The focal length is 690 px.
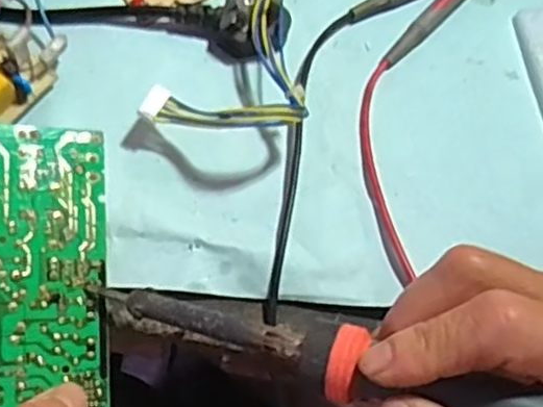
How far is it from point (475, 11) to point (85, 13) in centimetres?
20.0

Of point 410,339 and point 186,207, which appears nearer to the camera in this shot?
point 410,339

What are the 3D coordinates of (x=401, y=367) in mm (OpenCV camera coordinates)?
(39, 50, 220)

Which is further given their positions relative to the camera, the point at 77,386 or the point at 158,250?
the point at 158,250

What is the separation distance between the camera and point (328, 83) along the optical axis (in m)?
0.344

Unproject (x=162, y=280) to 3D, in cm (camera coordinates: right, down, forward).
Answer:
(-4.7, 3.3, 29.0)

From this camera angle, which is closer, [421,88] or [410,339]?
[410,339]

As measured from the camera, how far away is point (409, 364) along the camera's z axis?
21.9 centimetres

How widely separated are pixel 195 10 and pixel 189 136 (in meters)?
0.067

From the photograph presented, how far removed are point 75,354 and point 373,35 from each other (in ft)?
0.700

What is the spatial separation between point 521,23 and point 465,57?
1.34 inches

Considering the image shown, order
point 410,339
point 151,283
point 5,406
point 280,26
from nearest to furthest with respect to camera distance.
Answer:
1. point 410,339
2. point 5,406
3. point 151,283
4. point 280,26

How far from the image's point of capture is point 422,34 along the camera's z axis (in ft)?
1.162

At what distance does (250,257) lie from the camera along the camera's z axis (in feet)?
0.979

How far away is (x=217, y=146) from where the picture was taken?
1.053 feet

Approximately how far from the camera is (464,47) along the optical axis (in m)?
0.361

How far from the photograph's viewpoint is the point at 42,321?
267 mm

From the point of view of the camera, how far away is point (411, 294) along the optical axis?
241 millimetres

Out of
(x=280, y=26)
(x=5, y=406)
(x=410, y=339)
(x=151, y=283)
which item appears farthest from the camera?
(x=280, y=26)

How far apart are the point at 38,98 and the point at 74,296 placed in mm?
98

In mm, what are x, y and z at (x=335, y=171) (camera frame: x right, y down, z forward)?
(28, -15, 323)

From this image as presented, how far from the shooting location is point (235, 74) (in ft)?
1.119

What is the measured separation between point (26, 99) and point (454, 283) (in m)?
0.202
